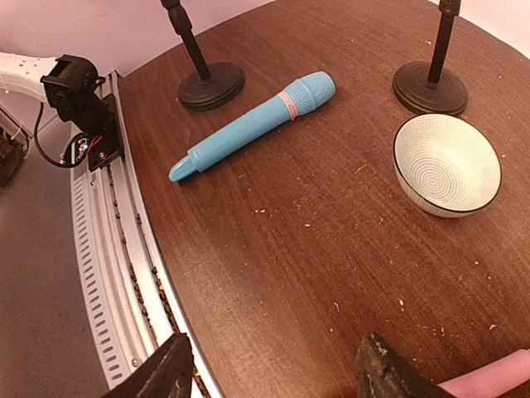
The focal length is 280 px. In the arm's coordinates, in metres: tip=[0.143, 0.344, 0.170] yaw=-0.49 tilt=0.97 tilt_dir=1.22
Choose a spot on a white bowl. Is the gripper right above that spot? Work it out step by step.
White bowl: pixel (448, 165)
Spot straight below the gripper: (309, 348)
Gap right in the picture ≈ 0.165 m
Gap up in the picture ≈ 0.158 m
Picture right, in the arm's axes = (cos(yaw), sin(yaw)) = (cos(-0.49), sin(-0.49)) = (0.882, -0.471)
Picture up, in the arm's axes = (-sin(yaw), cos(yaw)) = (0.471, 0.882)
Move = gap right × picture right + gap up × picture up = 0.165 × (0.882, -0.471) + 0.158 × (0.471, 0.882) = (0.220, 0.062) m
Target = tip + move = (0.143, 0.344) + (0.220, 0.062) = (0.363, 0.406) m
Distance to move = √(0.220² + 0.062²) = 0.229 m
Lined up (within 0.02 m)? 0.229 ≥ 0.02, so no
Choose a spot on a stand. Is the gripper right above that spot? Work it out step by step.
Stand: pixel (427, 89)
Spot straight below the gripper: (309, 348)
Gap right in the picture ≈ 0.186 m
Gap up in the picture ≈ 0.280 m
Picture right, in the arm's axes = (cos(yaw), sin(yaw)) = (cos(-0.49), sin(-0.49)) = (0.882, -0.471)
Picture up, in the arm's axes = (-sin(yaw), cos(yaw)) = (0.471, 0.882)
Move = gap right × picture right + gap up × picture up = 0.186 × (0.882, -0.471) + 0.280 × (0.471, 0.882) = (0.296, 0.159) m
Target = tip + move = (0.143, 0.344) + (0.296, 0.159) = (0.439, 0.503) m
Distance to move = √(0.296² + 0.159²) = 0.336 m
Lined up (within 0.02 m)? 0.336 ≥ 0.02, so no
